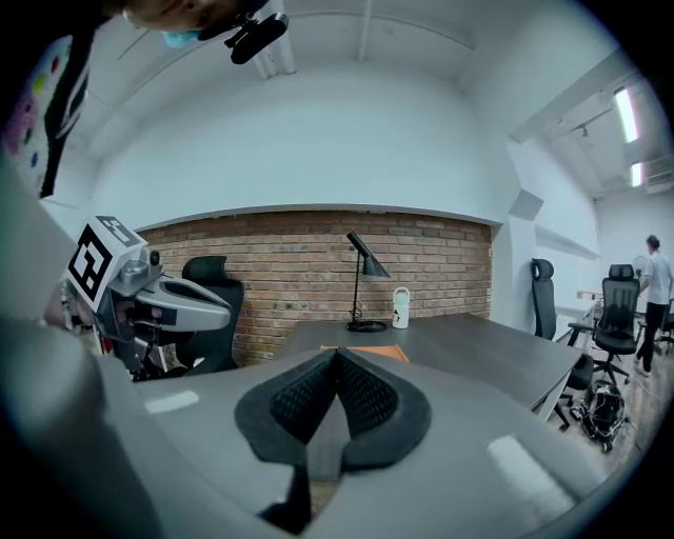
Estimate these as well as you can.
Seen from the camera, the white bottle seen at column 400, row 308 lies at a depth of 82 centimeters.
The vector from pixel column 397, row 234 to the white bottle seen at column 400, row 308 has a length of 47 centimeters.
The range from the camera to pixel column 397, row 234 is 98 centimeters.
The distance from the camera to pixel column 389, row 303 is 97 centimeters.
